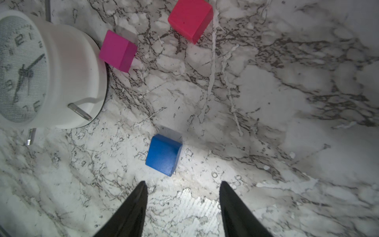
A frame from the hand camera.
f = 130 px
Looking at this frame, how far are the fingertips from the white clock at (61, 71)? ~0.139 meters.
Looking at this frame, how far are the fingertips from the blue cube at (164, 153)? ~0.043 meters.
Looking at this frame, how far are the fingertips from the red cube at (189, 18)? ~0.132 meters.
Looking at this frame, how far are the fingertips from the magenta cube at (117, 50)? ~0.138 meters.
